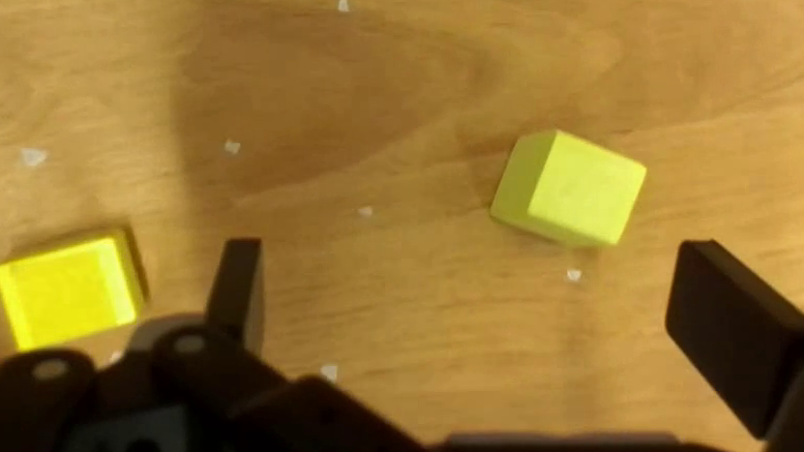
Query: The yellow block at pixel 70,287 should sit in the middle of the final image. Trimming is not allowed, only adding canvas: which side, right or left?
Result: left
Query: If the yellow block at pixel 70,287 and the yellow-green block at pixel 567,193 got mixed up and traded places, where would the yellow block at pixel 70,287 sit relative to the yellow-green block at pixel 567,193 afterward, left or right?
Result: right
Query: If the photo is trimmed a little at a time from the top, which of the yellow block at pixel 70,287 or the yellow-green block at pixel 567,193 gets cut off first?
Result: the yellow-green block
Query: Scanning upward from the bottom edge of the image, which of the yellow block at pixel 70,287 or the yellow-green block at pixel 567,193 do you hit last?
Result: the yellow-green block
